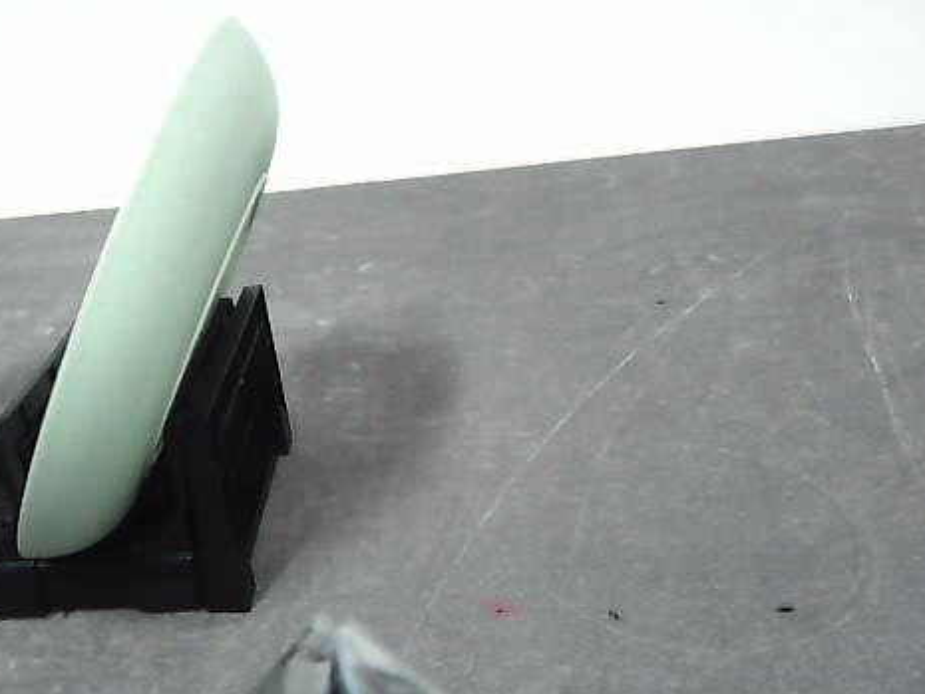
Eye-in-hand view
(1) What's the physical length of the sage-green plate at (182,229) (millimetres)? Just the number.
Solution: 173
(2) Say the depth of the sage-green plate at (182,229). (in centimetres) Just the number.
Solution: 24
